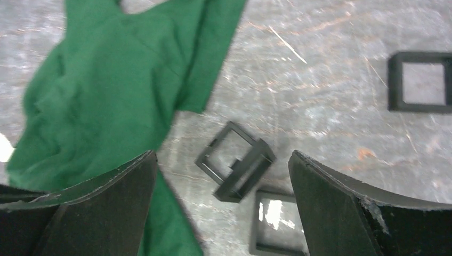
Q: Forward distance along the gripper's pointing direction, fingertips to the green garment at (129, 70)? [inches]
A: Roughly 6.6 inches.
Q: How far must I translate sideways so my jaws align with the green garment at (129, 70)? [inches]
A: About 4.9 inches to the left, I think.
